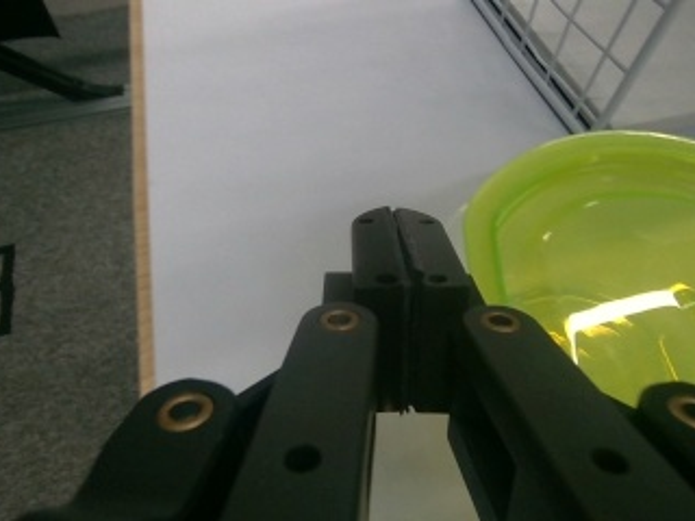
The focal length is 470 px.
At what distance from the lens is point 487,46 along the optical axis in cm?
23.9

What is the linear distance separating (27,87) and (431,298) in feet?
4.789

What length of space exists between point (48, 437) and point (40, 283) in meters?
0.306

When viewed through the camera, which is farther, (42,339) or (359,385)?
(42,339)

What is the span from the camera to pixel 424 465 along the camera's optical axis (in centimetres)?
13.6

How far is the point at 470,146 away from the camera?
0.203 metres

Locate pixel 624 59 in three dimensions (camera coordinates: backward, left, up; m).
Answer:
(-0.214, -0.128, 0.093)

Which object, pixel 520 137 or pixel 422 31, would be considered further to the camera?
pixel 422 31

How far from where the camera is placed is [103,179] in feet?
3.460

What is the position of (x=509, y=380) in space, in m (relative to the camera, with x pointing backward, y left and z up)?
(-0.063, -0.022, -0.016)

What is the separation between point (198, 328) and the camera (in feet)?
0.519

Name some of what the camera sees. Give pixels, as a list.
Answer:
- bowl (650, 294)

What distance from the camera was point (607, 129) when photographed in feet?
0.640

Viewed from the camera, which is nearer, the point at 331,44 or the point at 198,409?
the point at 198,409

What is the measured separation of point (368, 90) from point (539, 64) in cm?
8.6

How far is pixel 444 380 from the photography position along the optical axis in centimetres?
8.5

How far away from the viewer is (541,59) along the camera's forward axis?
22.0cm

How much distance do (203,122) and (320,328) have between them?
0.161m
